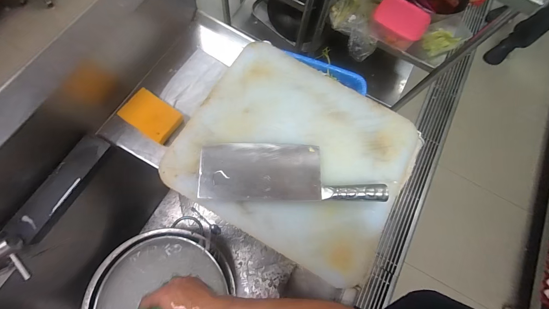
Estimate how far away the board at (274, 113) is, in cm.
45.8
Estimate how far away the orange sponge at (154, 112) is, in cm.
47.3
